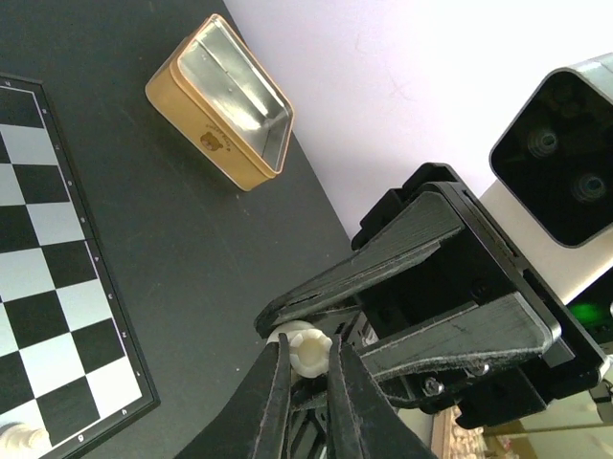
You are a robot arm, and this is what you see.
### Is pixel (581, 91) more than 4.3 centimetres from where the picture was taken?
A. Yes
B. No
A.

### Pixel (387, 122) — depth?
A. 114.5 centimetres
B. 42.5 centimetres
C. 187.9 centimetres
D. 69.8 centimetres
D.

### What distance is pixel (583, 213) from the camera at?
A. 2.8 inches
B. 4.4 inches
B.

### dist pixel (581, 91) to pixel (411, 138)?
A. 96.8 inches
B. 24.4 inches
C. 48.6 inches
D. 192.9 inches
B.

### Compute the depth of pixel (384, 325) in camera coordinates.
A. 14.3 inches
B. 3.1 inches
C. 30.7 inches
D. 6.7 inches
D.

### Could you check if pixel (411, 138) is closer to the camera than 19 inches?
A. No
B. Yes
A.

